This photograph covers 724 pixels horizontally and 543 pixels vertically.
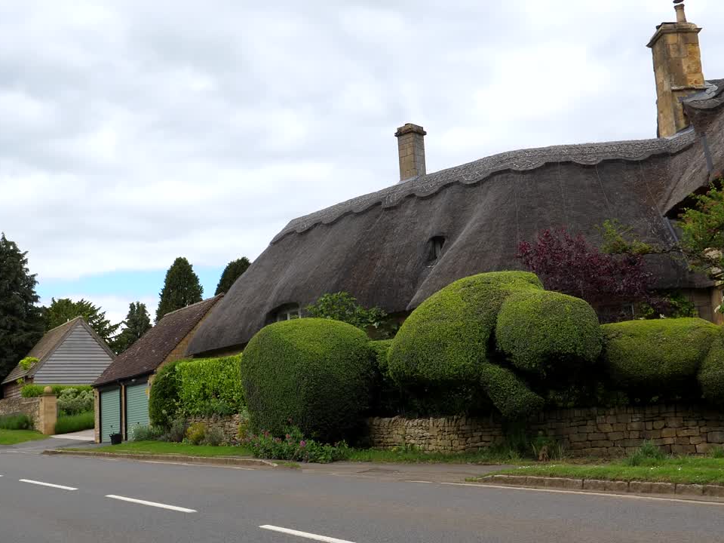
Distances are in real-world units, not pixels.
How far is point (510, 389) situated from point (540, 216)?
29.5 ft

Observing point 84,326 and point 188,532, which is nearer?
point 188,532

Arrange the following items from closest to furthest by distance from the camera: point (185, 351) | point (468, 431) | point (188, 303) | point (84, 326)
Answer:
point (468, 431) < point (185, 351) < point (84, 326) < point (188, 303)

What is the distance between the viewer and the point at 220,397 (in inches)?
968

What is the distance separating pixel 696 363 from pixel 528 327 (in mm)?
2771

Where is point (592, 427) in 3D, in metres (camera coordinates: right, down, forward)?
(4.18, 2.83, 15.77)

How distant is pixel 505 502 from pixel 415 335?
7.00m

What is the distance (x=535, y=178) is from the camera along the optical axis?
2545cm

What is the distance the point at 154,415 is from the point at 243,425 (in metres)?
6.20

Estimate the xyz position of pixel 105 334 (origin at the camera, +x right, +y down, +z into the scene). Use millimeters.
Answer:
(-20908, 5131, 68753)

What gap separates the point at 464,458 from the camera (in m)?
16.2

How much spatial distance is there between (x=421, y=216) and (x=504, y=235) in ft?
17.8

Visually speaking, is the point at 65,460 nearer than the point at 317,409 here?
No

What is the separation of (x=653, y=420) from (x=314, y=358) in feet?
22.7

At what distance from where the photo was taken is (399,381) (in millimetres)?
17197

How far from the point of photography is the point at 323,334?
18.8 metres

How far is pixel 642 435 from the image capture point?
15.2m

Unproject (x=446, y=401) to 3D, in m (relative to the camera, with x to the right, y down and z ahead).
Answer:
(1.64, 2.52, 16.65)

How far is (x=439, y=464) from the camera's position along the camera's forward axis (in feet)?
52.5

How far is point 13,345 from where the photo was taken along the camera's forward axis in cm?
4778

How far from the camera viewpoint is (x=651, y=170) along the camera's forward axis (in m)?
25.6

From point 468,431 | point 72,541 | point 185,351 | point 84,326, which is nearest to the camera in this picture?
point 72,541

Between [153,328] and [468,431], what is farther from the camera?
[153,328]
